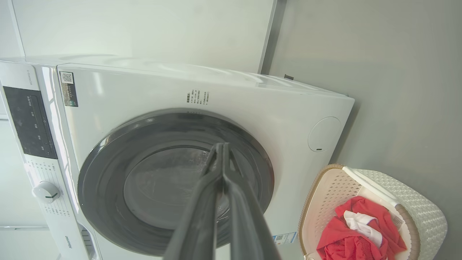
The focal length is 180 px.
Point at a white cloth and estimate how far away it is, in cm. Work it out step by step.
Pixel: (358, 219)
Endpoints: (359, 233), (371, 216)
Size in the image = sqrt((371 - 359)^2 + (233 - 216)^2) = 21 px
True size: about 4.8 cm
Distance = focal length * true size / size in the image = 180 * 4.8 / 21 = 41.1 cm
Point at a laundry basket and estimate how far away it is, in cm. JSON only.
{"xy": [344, 182], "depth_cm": 44.9}
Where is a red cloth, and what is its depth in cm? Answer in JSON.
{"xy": [344, 245], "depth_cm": 40.0}
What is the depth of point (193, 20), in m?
0.83
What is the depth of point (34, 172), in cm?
45.1
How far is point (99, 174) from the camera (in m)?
0.40
